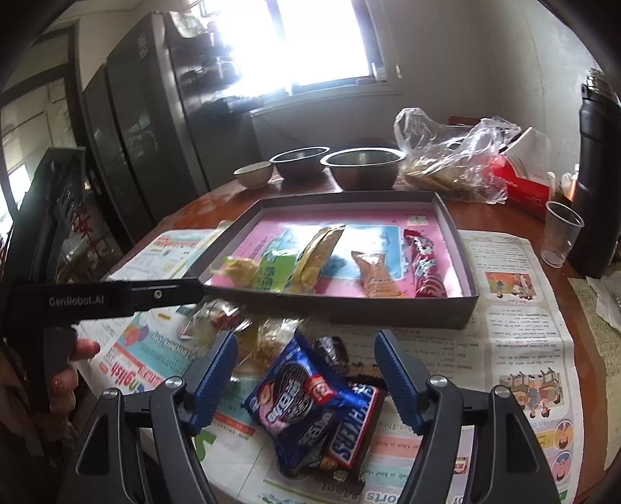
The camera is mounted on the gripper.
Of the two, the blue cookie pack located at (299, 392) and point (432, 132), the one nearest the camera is the blue cookie pack located at (299, 392).
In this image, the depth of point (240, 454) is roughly 0.13 m.
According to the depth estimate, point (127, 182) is 1.05 m from the camera.
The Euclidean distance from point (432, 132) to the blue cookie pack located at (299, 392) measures 0.47 m.
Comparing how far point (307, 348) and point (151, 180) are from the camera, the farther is point (151, 180).
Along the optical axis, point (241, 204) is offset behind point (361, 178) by 0.15 m.
